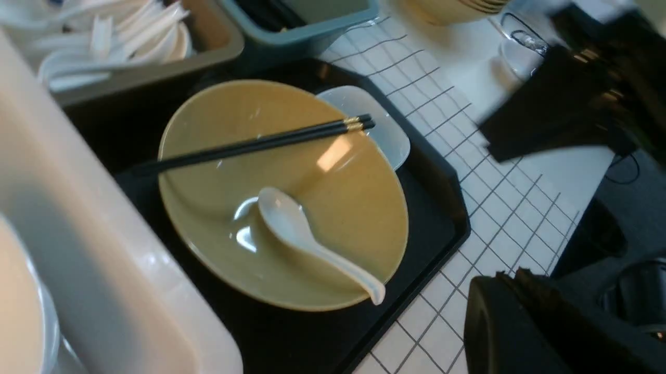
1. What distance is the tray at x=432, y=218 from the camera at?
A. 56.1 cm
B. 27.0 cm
A.
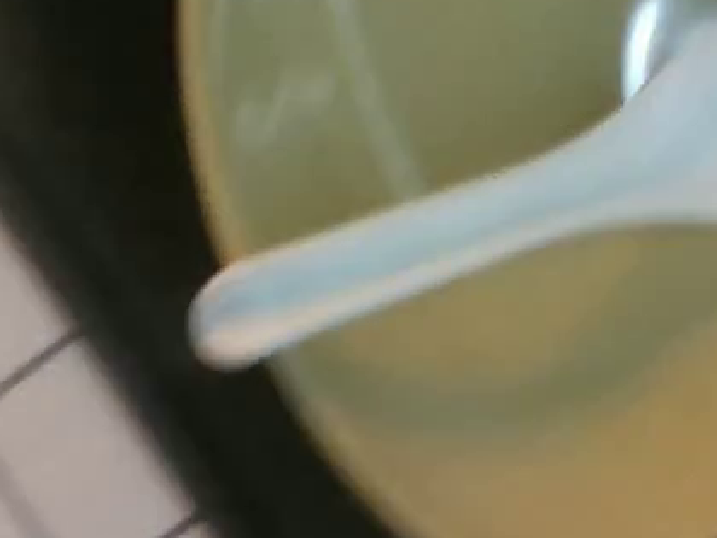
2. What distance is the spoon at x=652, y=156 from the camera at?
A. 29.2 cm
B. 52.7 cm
A.
